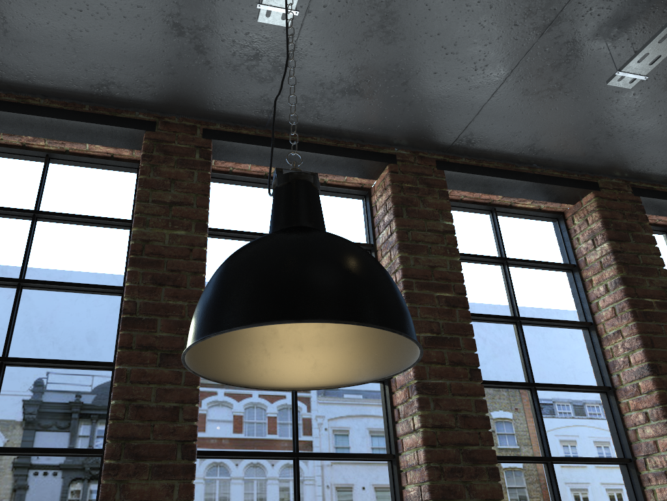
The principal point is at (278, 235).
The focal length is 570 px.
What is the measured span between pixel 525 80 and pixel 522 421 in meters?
1.59

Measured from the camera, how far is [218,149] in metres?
2.80

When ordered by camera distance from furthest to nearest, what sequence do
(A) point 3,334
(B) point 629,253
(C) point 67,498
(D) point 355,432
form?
(B) point 629,253
(D) point 355,432
(A) point 3,334
(C) point 67,498

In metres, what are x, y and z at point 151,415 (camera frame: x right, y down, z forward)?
(-0.46, 0.65, 2.08)

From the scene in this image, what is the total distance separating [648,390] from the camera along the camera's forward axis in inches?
106

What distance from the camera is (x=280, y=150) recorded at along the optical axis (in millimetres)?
2809

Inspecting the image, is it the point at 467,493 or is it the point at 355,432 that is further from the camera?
the point at 355,432

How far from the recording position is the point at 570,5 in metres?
2.22

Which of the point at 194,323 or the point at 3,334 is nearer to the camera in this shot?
the point at 194,323

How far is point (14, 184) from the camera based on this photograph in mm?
2696

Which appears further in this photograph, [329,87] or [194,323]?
[329,87]

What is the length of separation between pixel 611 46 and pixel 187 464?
2376 millimetres

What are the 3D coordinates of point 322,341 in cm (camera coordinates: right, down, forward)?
(12, 28, 153)

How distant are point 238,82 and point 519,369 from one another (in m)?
1.96

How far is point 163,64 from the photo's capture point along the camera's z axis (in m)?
2.45

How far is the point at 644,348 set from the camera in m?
2.76

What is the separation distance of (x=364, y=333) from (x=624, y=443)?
6.90 feet

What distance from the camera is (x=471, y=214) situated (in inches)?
129

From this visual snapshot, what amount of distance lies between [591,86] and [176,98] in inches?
74.6

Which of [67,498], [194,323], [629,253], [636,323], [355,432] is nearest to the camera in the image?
[194,323]

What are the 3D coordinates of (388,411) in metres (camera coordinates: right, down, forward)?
(0.50, 0.79, 2.59)

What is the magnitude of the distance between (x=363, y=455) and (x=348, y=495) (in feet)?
0.56

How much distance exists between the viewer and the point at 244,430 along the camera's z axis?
2.42 metres
